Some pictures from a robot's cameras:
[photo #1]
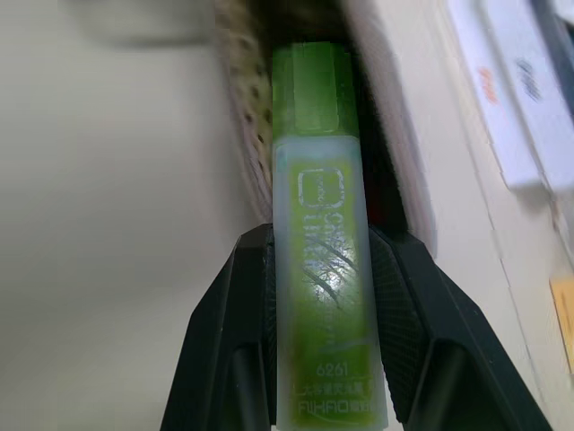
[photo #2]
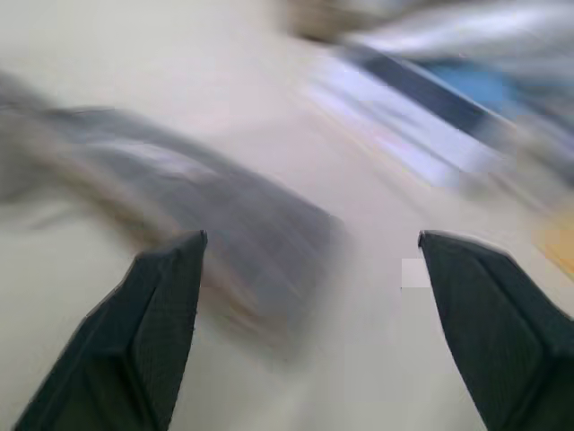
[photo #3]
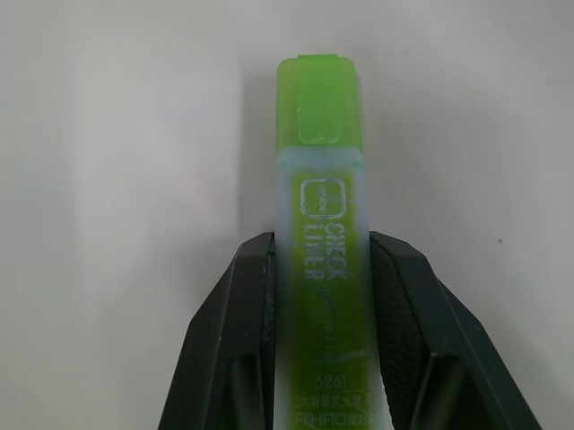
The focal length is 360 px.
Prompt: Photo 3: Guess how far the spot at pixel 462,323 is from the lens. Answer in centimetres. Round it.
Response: 6 centimetres

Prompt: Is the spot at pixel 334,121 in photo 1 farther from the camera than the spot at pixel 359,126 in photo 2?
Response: no

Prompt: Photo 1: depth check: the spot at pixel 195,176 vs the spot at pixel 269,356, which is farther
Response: the spot at pixel 195,176

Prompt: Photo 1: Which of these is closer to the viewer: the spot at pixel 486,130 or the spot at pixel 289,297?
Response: the spot at pixel 289,297

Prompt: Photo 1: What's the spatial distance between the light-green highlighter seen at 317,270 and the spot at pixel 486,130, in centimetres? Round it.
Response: 29 centimetres

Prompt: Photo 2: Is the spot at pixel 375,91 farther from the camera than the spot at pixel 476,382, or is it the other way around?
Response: the spot at pixel 375,91

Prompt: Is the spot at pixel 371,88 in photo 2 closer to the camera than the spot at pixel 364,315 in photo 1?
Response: no

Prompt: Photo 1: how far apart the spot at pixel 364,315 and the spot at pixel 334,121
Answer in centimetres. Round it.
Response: 5 centimetres

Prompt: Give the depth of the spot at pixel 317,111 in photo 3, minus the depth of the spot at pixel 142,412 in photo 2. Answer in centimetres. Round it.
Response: 3 centimetres

